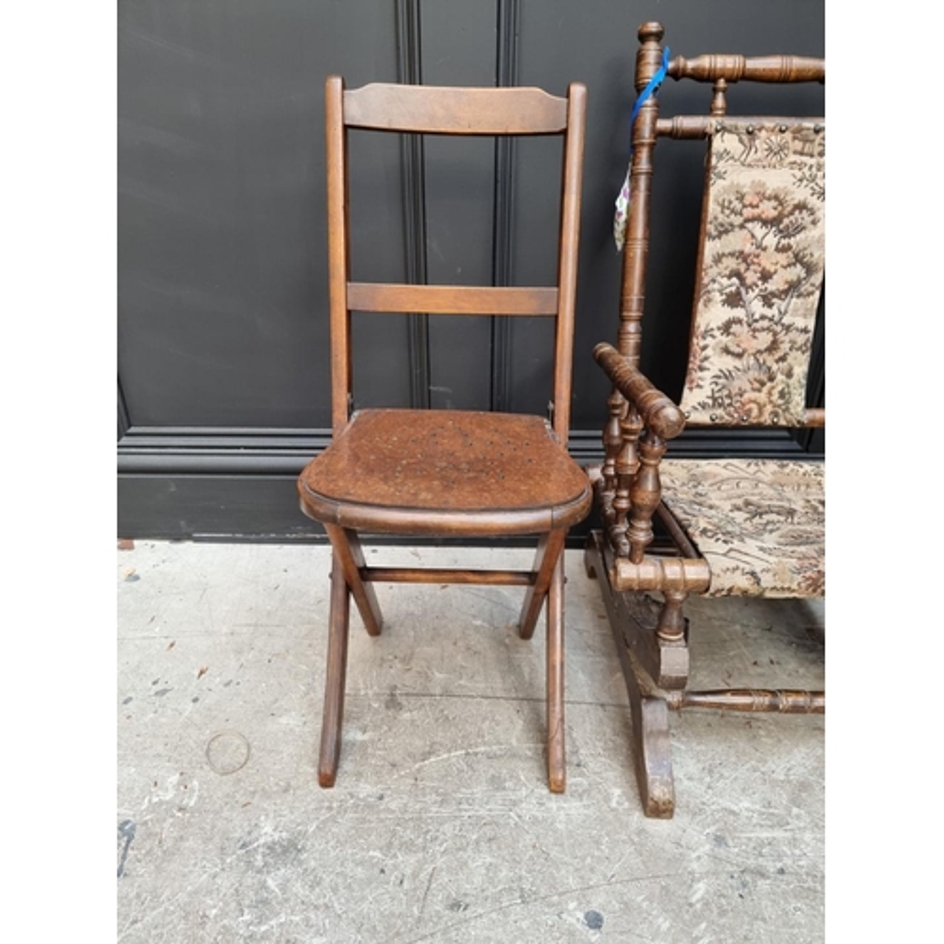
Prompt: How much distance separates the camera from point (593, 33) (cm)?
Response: 108.1 cm.

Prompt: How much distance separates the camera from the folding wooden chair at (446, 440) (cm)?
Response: 91.8 cm.

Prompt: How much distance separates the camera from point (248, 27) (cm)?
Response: 109.4 cm.

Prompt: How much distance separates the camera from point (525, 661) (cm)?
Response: 110.2 cm.

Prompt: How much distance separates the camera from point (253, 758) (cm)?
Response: 94.4 cm.

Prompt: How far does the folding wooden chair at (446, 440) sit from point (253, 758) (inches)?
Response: 18.8 in.

